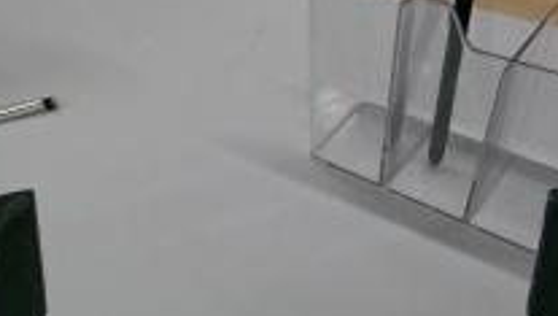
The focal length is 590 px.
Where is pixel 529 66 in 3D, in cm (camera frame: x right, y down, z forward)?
(8.4, -3.1, 20.5)

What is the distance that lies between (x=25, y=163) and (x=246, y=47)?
16.0 cm

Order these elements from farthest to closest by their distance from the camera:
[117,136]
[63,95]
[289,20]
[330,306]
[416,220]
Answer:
[289,20]
[63,95]
[117,136]
[416,220]
[330,306]

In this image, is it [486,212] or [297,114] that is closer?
[486,212]

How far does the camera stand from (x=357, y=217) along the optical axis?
0.892 feet

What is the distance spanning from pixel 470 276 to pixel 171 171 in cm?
15.1

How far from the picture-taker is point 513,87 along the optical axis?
21.2 centimetres

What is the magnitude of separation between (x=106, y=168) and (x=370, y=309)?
0.506 ft

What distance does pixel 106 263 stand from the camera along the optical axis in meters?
0.254

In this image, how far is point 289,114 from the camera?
332 millimetres

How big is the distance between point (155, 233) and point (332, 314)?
0.091m

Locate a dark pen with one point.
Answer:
(462, 14)

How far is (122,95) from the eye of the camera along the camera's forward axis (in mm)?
354

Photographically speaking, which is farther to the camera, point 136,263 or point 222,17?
point 222,17

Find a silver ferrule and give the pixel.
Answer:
(1, 112)

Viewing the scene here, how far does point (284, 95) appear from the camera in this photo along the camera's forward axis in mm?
347

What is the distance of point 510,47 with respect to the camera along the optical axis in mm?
271

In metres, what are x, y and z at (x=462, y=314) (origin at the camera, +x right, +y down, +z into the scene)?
(0.071, 0.061, 0.231)

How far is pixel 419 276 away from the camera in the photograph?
24.5cm
